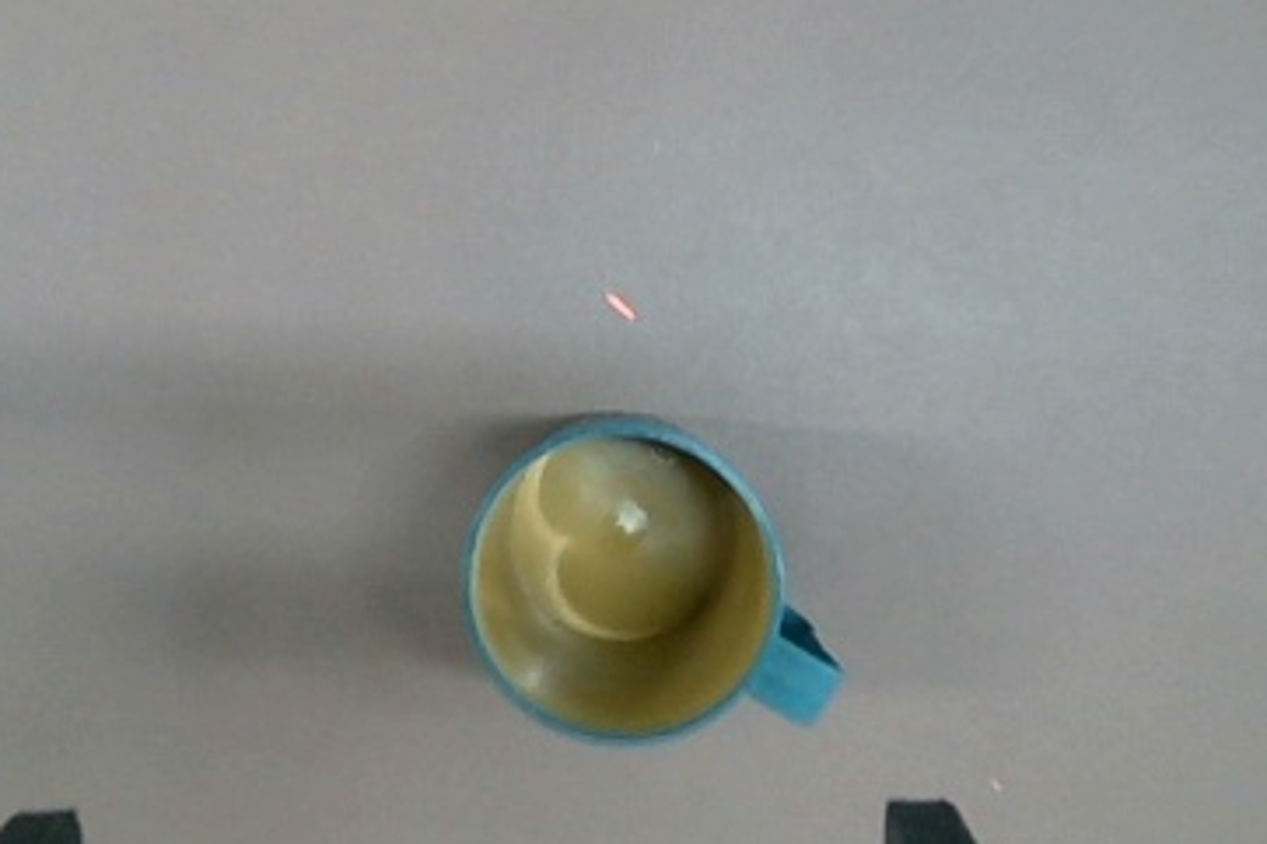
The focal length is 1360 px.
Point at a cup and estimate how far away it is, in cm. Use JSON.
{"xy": [624, 565], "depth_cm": 42.9}
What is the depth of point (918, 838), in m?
0.138
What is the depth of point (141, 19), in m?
0.444
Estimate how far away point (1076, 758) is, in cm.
43.0
